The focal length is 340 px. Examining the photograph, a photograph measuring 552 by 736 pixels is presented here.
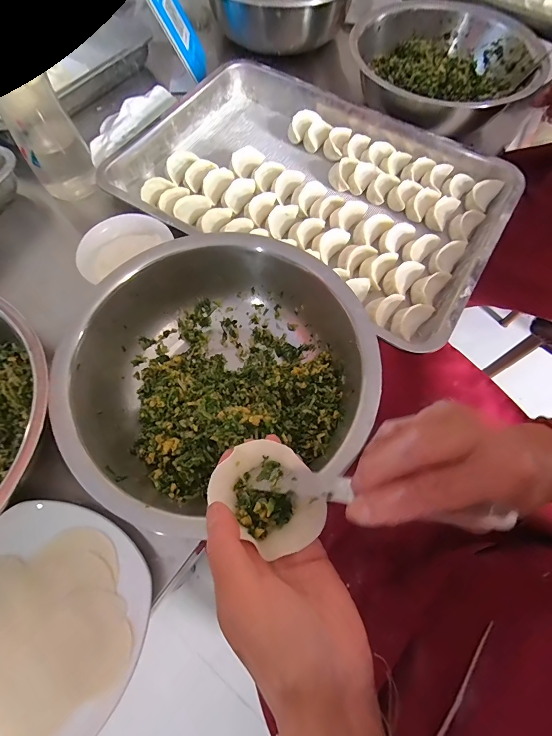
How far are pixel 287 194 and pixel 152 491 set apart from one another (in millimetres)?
422

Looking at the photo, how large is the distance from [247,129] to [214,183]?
0.496ft

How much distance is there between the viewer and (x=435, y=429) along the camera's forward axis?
0.177 meters

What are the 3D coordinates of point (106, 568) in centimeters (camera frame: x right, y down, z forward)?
(-15.1, 17.8, 30.0)

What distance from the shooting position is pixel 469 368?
408mm

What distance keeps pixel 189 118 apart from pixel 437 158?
37.8 cm

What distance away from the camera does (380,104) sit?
531 mm

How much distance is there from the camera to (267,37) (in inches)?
23.90

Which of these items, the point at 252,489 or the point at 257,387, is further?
the point at 257,387

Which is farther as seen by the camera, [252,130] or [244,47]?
[244,47]

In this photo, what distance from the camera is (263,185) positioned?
480 mm

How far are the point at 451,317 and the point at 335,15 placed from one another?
25.13 inches

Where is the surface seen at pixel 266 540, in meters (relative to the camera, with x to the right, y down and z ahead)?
(-0.006, 0.112, 0.219)

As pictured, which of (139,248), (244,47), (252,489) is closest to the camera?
(252,489)

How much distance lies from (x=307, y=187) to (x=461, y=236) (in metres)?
0.215

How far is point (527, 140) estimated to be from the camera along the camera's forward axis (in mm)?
1166

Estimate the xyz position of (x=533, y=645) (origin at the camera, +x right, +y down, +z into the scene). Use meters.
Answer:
(0.129, 0.139, 0.169)

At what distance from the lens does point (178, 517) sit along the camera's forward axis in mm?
258

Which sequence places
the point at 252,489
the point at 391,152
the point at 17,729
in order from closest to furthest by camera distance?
the point at 252,489 → the point at 17,729 → the point at 391,152

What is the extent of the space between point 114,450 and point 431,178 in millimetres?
533

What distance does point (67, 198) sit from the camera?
49.1 cm

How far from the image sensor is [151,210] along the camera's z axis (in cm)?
43.2
